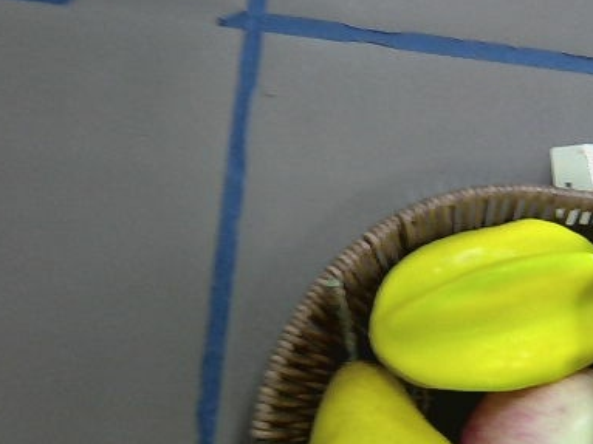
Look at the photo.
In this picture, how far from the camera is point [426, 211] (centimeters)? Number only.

30.4

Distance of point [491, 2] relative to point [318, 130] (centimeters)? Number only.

11.7

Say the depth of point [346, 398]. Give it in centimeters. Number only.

27.7

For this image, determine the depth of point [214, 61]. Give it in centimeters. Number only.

35.1

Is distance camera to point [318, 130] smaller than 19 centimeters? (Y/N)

N.

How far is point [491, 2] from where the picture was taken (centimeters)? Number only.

37.8

